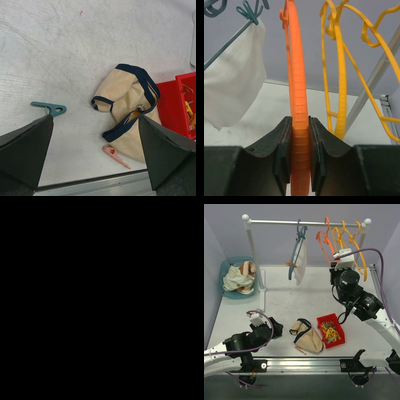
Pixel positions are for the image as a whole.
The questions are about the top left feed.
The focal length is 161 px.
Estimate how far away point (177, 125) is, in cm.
35.7
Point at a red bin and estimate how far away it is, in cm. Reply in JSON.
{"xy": [184, 106], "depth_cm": 33.4}
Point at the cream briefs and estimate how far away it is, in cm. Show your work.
Position in the image: (129, 110)
Edges: (112, 145), (143, 69)
Span in the image = sqrt((143 - 112)^2 + (145 - 69)^2) = 82 px
Actual span ≈ 15.5 cm
Distance from the camera = focal length * actual span / span in the image = 161 * 15.5 / 82 = 30.4 cm
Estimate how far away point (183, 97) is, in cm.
33.4
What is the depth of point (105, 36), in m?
0.344
